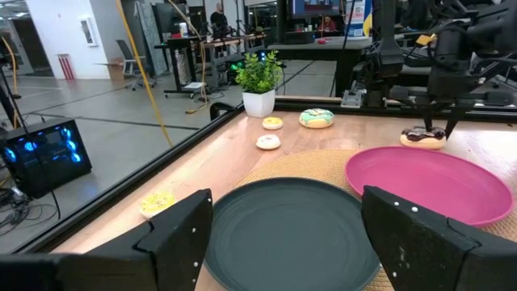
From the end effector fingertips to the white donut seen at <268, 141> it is 433 mm.
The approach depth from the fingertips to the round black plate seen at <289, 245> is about 137 mm.
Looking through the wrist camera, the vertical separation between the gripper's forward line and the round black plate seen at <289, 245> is 143 mm down.
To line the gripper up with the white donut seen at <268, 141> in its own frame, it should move 5 mm right and 117 mm down.
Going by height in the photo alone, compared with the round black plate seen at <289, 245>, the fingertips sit higher.
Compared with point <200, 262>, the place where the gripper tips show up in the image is higher.
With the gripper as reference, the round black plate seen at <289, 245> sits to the right.
